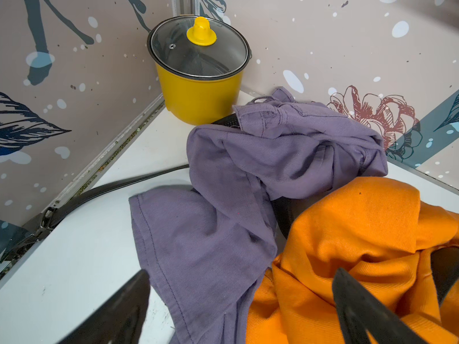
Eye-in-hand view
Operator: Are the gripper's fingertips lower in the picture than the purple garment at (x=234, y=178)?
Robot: yes
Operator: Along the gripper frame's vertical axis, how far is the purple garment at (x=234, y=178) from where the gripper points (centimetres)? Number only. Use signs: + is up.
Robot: -5.6
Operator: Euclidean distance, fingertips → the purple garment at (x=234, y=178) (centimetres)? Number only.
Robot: 19.9
